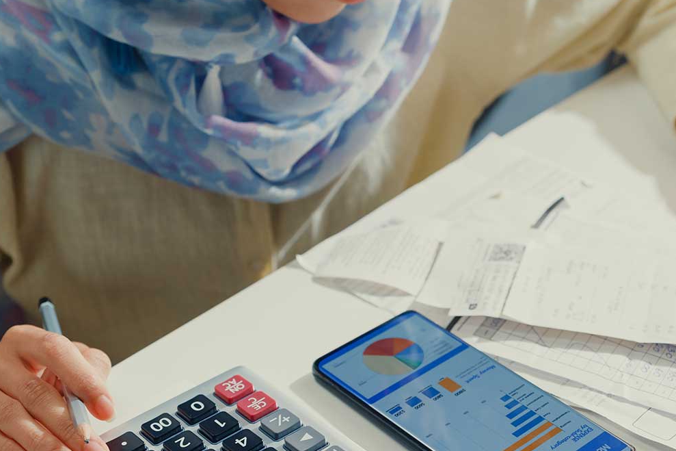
From where this photo was taken, how far away is the pen at (x=69, y=397)?
Answer:
Estimated at 61.0 centimetres.
From where this photo was taken, how far away is the surface at (x=225, y=232)?
Answer:
Estimated at 89.1 centimetres.
From where this photo was taken, how far away is the smartphone at (x=477, y=419)?
Answer:
Estimated at 61.0 centimetres.
From where this photo was taken, how far away is the surface at (x=232, y=148)?
Answer:
Estimated at 81.0 centimetres.
From where this photo was taken, how far away is the surface at (x=141, y=73)?
Answer:
Estimated at 78.1 centimetres.
From where this photo was taken, how far away is the surface at (x=623, y=191)?
Answer:
Estimated at 80.6 centimetres.
